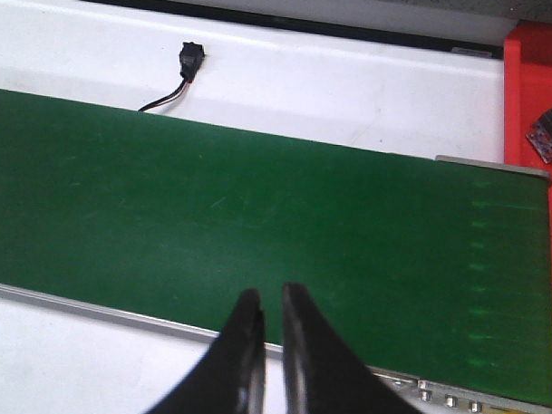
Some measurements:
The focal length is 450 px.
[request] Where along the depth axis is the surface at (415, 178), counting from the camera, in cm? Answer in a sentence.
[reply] The surface at (415, 178) has a depth from the camera of 31.4cm.
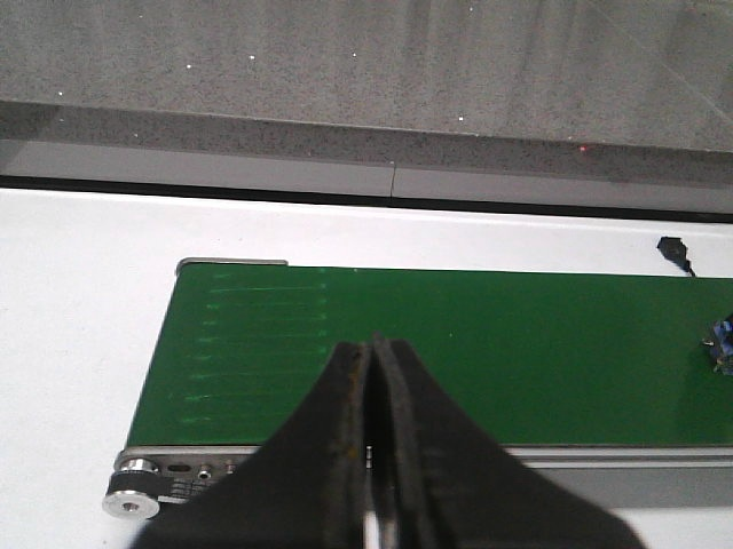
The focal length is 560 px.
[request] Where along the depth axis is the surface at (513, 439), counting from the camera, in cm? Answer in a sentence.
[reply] The surface at (513, 439) has a depth from the camera of 32.2cm.
